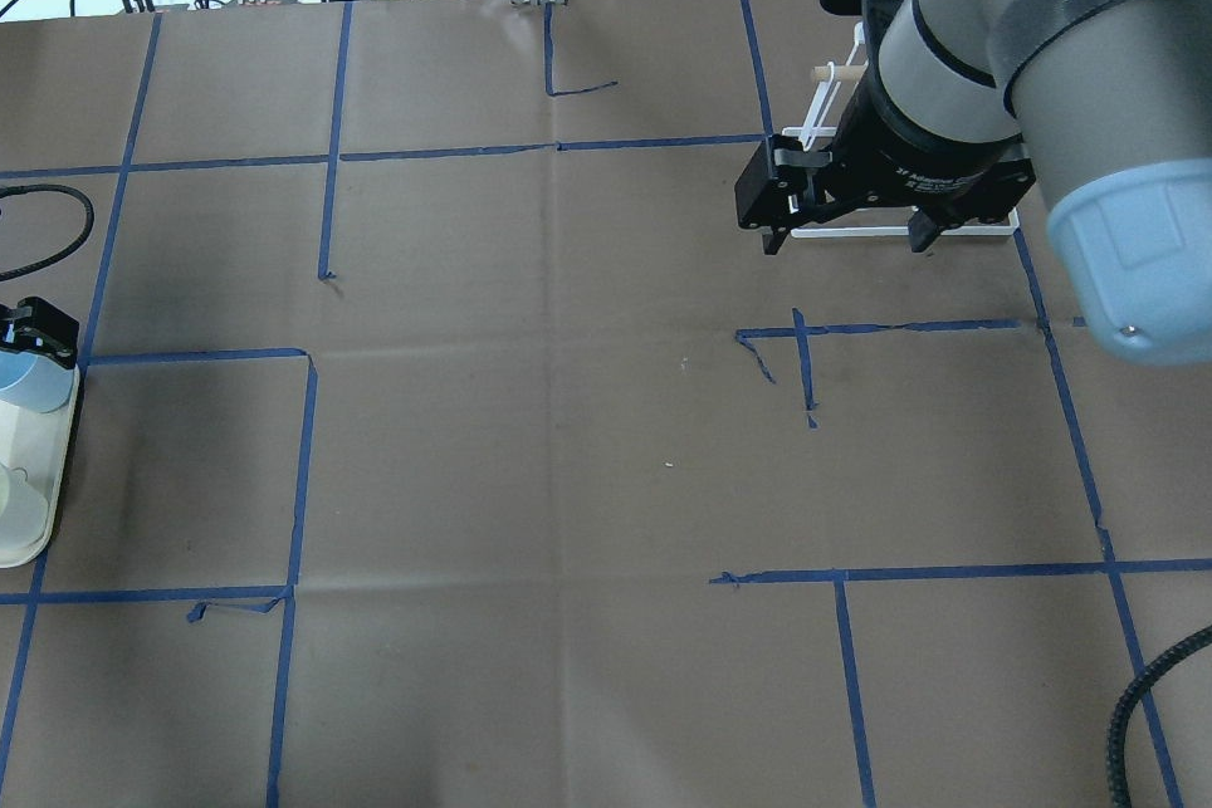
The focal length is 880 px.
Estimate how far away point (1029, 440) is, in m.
0.819
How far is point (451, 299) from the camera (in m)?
0.911
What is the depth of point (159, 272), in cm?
94.5
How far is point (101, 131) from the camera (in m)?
1.034
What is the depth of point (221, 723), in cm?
75.1
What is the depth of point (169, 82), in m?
1.051
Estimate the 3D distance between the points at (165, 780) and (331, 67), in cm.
76.8
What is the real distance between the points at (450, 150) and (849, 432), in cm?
52.1
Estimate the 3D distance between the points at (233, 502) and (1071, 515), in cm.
77.1
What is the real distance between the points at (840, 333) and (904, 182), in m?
0.472
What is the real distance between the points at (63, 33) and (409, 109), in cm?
47.1
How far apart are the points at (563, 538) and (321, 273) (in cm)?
38.4
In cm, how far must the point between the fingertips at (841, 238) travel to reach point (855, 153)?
13.4
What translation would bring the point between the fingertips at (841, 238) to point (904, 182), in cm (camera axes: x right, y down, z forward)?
-1.7, -0.8, -13.5
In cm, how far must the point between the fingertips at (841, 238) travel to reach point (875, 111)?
16.3
